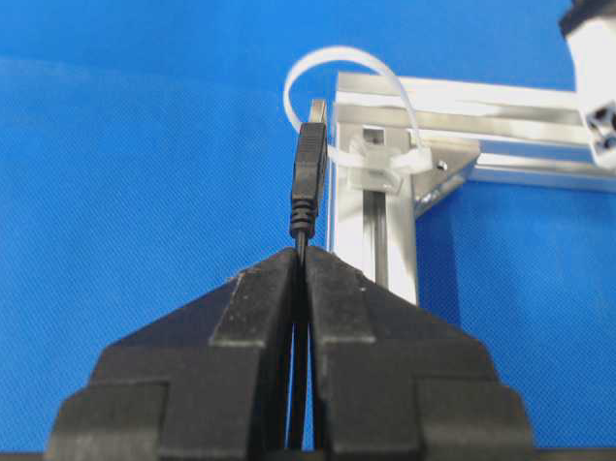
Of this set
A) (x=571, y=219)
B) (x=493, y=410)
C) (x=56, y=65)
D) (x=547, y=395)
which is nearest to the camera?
(x=493, y=410)

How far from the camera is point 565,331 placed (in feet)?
0.730

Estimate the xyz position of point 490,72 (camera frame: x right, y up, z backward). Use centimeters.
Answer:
(8.4, 7.3, -29.1)

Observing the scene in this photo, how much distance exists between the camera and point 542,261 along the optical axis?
23.8cm

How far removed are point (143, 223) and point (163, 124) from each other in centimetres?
5.0

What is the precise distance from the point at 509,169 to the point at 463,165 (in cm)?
2.5

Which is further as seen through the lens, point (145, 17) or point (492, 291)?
point (145, 17)

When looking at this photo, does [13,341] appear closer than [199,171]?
Yes

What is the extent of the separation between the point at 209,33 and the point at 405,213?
150mm

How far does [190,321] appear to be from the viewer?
3.63 inches

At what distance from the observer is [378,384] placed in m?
0.074

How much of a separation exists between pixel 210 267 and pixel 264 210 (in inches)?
1.26

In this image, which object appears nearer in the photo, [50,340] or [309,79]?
[50,340]

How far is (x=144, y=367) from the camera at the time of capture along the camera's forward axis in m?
0.075

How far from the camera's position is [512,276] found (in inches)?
9.22

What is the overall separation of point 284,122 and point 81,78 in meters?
0.097

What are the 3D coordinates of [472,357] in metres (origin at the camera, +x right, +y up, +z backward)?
(0.021, -0.016, -0.078)

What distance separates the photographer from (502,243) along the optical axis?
24.2 cm

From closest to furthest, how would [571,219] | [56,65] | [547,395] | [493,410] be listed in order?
[493,410] < [547,395] < [571,219] < [56,65]

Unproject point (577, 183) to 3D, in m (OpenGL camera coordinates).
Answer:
(0.106, 0.019, -0.249)

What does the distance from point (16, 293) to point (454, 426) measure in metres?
0.206

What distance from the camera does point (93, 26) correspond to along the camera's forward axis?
1.001 ft

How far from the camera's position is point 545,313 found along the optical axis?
22.6 centimetres
